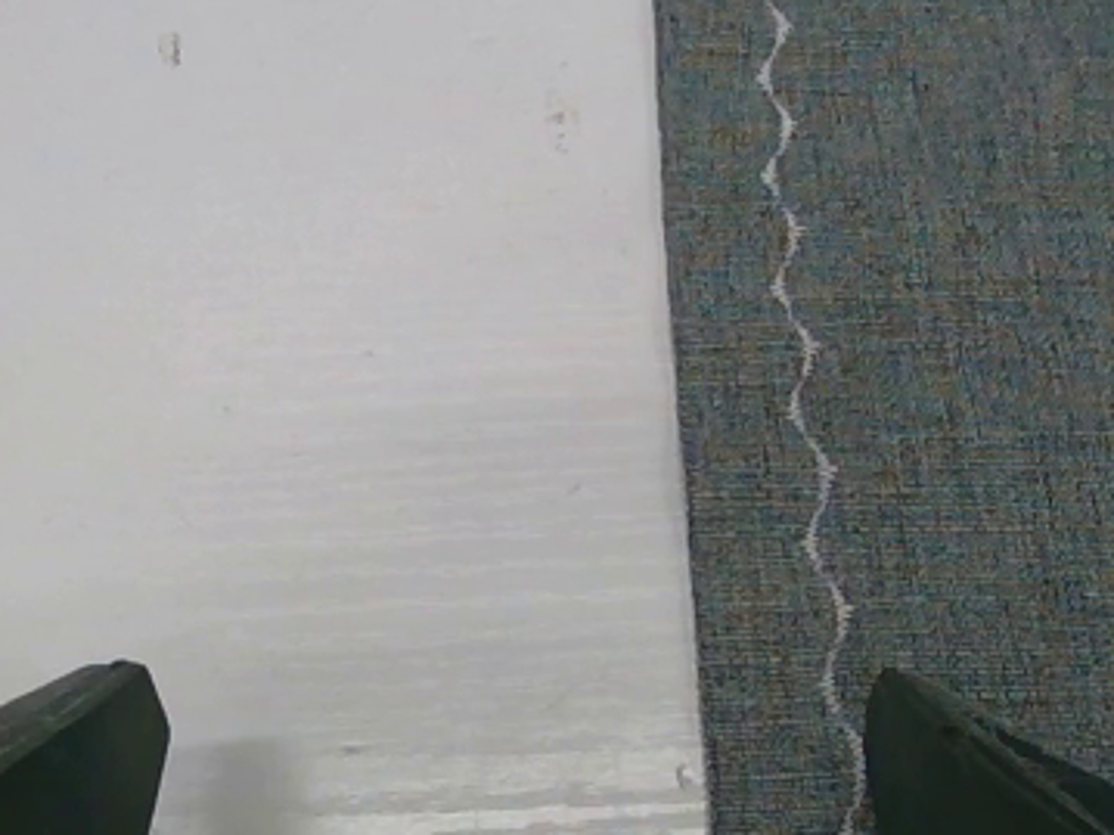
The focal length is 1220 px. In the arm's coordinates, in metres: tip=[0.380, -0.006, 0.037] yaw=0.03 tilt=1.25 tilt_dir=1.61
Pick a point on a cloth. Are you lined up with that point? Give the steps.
Cloth: pixel (1093, 122)
Spot straight below the gripper: (523, 750)
Gap right in the picture ~ 0.101 m
Gap up in the picture ~ 0.113 m
Picture right, in the arm's axes = (cos(yaw), sin(yaw)) = (cos(0.03), sin(0.03)) = (1.000, 0.030)
Picture up, in the arm's axes = (-sin(yaw), cos(yaw)) = (-0.030, 1.000)
Move = gap right * picture right + gap up * picture up = 0.101 * (1.000, 0.030) + 0.113 * (-0.030, 1.000) = (0.098, 0.116) m
Goal = tip + move = (0.380, -0.006) + (0.098, 0.116) = (0.478, 0.110) m
Distance to move = sqrt(0.098**2 + 0.116**2) = 0.152 m
Lined up (within 0.02 m)? 0.152 >= 0.02, so no
